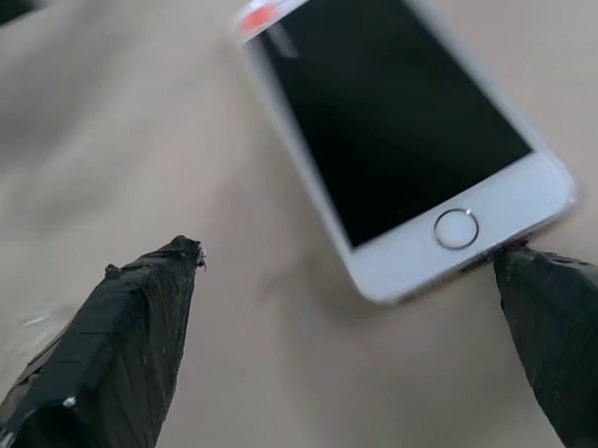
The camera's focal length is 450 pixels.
So how far away from us is the point at (314, 310) in this picture? Tell me briefly.
10.9 cm.
How far away from the viewer does the point at (407, 42) sit? Answer in a sentence.
It's roughly 11.7 cm from the lens.
Which is farther out, the point at (153, 301) or the point at (182, 253)? Answer in a sentence.
That's the point at (182, 253).
Need the farther of the point at (290, 115) and the point at (468, 143) from the camera. Tell me briefly.
Probably the point at (290, 115).
